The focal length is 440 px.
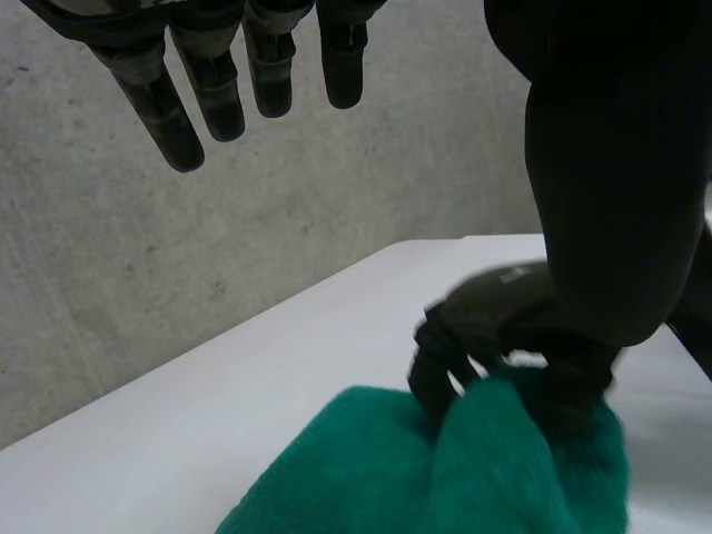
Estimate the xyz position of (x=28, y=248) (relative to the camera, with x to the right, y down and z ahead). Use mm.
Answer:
(-410, -28, 540)

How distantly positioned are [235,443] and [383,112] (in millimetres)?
771

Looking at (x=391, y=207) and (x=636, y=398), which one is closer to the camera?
(x=636, y=398)

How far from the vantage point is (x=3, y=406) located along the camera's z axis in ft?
1.736

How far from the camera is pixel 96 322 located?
59.4 centimetres

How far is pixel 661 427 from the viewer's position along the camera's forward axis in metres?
0.291

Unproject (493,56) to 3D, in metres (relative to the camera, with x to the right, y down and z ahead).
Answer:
(0.395, -0.622, 1.256)

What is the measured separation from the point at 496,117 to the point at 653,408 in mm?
1136

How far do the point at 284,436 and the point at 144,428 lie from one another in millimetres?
188

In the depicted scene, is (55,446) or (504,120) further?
(504,120)

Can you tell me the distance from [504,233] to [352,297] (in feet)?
2.568

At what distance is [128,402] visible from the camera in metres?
0.555

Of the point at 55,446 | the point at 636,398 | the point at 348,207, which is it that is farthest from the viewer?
the point at 348,207

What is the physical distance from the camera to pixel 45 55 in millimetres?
545

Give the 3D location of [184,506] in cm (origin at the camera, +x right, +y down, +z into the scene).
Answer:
(-13.5, 18.5, 33.8)

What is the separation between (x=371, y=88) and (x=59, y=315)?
0.713m

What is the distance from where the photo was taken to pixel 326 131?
85.4cm

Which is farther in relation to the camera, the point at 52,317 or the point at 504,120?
the point at 504,120

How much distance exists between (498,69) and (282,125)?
0.817 meters

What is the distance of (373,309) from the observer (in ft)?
2.069

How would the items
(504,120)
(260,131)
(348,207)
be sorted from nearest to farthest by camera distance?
(260,131) → (348,207) → (504,120)

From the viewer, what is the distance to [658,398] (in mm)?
317

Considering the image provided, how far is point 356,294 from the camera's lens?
71.7 cm
